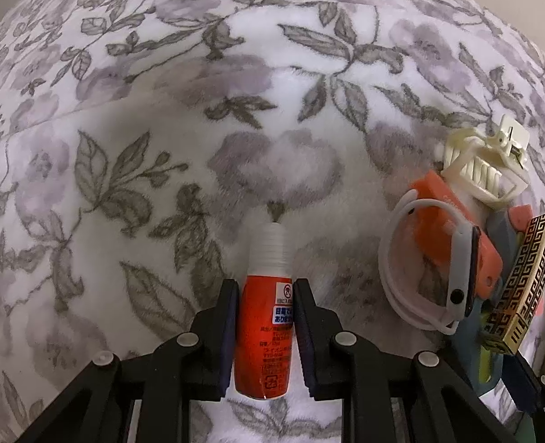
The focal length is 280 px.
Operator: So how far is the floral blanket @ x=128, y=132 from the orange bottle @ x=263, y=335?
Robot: Approx. 0.134 meters.
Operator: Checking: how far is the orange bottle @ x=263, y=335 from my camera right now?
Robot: Approx. 0.101 meters.
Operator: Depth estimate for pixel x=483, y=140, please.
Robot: Approx. 0.109 meters.
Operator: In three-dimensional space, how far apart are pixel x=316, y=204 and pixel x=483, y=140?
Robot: Approx. 0.099 meters.
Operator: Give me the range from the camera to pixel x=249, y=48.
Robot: Approx. 0.158 meters.
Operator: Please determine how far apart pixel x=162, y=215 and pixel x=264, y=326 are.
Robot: Approx. 0.077 meters.
